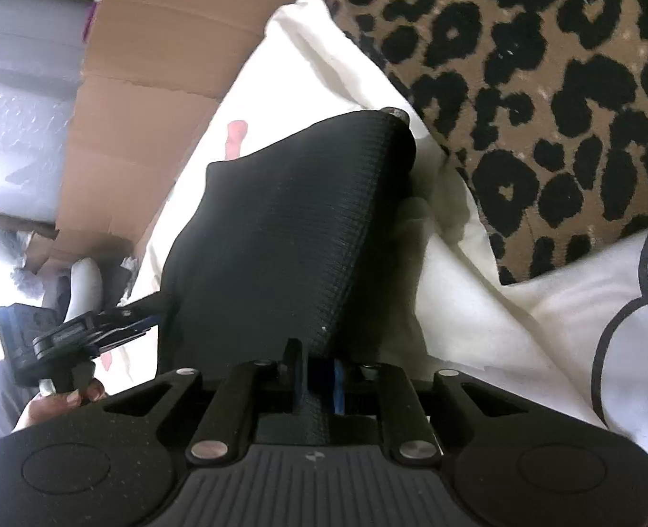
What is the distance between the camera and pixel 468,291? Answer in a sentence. From the viewpoint of this photo, pixel 468,291 is 0.135 m away.
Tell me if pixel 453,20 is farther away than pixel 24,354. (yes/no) No.
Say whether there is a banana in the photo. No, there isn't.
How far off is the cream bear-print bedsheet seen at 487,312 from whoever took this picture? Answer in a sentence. In this image, the depth of the cream bear-print bedsheet seen at 487,312 is roughly 0.128 m.
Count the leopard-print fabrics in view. Just one.
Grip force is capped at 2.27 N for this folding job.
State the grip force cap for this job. The grip force cap is 2.27 N.
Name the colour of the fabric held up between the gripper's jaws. The fabric is black.
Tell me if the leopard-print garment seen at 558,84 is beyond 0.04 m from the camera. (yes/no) Yes.
